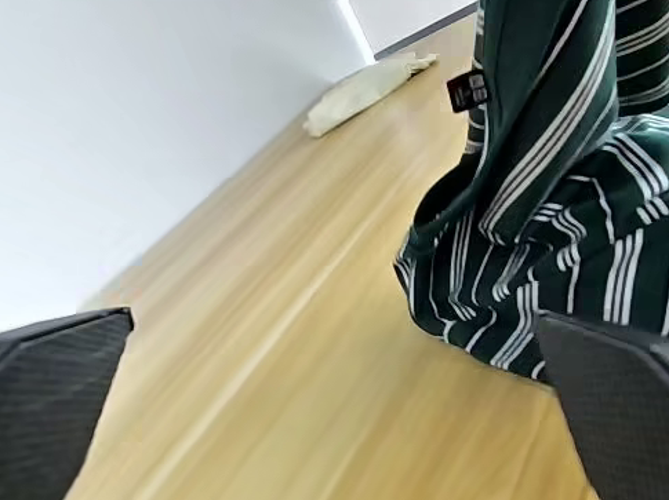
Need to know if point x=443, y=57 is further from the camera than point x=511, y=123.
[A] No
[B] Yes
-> B
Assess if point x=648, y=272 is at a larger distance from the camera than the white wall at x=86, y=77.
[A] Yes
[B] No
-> B
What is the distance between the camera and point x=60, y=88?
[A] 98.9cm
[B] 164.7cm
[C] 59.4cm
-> C
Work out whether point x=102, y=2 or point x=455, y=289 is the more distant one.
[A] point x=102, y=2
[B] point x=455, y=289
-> A
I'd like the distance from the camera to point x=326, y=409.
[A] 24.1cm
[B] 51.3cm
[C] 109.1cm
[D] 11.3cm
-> A
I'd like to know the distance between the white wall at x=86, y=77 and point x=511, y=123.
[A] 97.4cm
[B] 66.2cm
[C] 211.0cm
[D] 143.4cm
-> B
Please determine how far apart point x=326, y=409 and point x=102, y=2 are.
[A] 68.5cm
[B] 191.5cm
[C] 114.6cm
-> A
